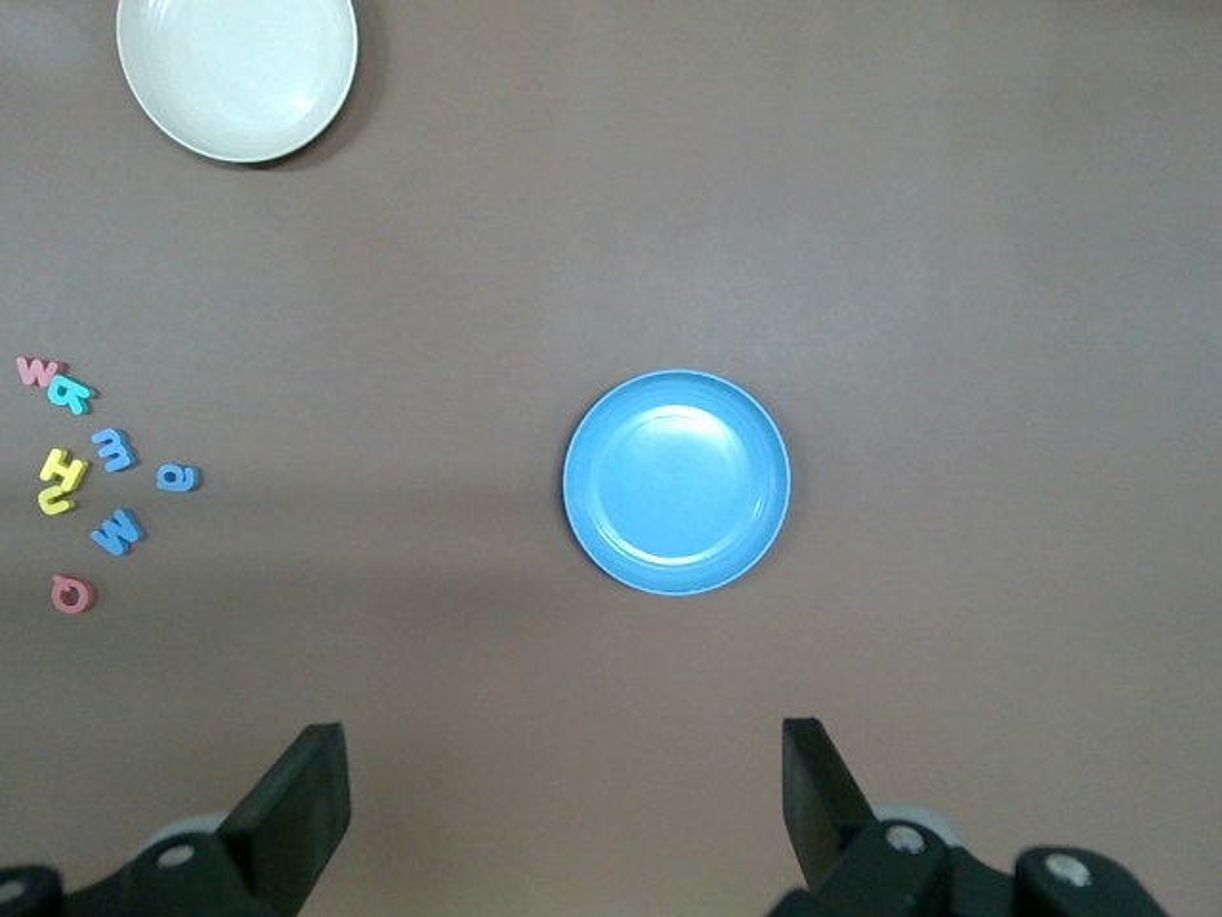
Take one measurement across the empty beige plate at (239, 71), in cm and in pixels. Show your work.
Real span ≈ 18.8 cm
Edge pixels: (126, 82), (352, 82)
Apparent span = 352 - 126 = 226 px
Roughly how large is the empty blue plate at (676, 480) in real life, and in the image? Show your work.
Real span ≈ 19.8 cm
Edge pixels: (562, 483), (791, 483)
Apparent span = 791 - 562 = 229 px
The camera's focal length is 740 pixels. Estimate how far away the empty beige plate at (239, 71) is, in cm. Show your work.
Depth = focal length · real span / apparent span = 740 · 18.8 / 226 = 61.6 cm
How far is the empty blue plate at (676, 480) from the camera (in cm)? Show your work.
Depth = focal length · real span / apparent span = 740 · 19.8 / 229 = 64.0 cm
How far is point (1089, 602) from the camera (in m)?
0.671
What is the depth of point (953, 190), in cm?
63.7
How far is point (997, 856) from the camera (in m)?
0.695
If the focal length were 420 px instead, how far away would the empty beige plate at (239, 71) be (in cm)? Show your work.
Depth = focal length · real span / apparent span = 420 · 18.8 / 226 = 34.9 cm
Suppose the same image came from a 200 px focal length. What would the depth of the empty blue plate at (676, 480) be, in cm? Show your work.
Depth = focal length · real span / apparent span = 200 · 19.8 / 229 = 17.3 cm
